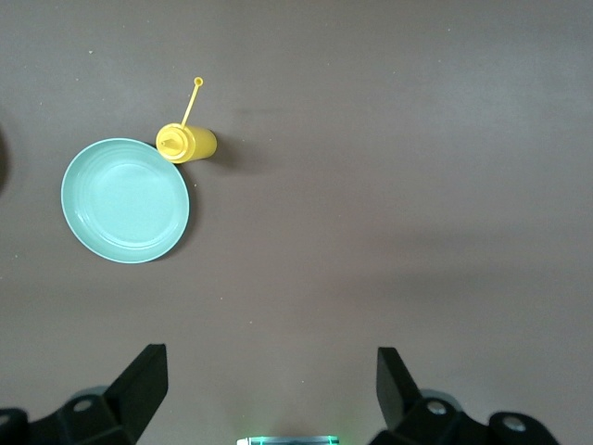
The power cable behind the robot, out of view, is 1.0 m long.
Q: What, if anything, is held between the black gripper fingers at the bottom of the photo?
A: Nothing
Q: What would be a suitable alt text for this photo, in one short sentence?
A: A turquoise plate and a small yellow container lie side by side on a plain grey surface.
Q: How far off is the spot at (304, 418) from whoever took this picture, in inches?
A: About 26.6 inches
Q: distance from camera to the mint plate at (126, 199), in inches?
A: About 22.7 inches
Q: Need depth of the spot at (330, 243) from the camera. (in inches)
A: About 23.9 inches
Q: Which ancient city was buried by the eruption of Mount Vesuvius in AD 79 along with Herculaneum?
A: The city of Pompeii was buried by the eruption.
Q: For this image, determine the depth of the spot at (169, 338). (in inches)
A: About 25.0 inches
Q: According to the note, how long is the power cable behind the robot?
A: The power cable is 1.0 m long.
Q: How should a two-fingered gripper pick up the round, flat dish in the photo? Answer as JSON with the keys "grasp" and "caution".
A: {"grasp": "pinch the rim at one side", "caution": "keep it level and avoid bumping the yellow object beside it"}
